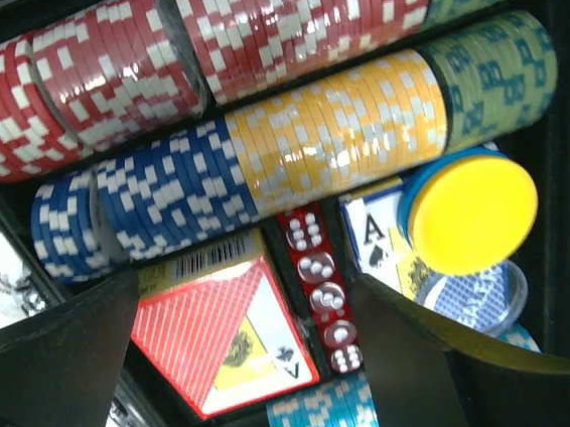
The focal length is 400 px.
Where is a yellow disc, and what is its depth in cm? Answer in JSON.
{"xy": [472, 216], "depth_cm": 15.1}
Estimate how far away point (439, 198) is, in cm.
14.7
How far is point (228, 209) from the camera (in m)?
0.132
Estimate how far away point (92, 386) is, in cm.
10.9
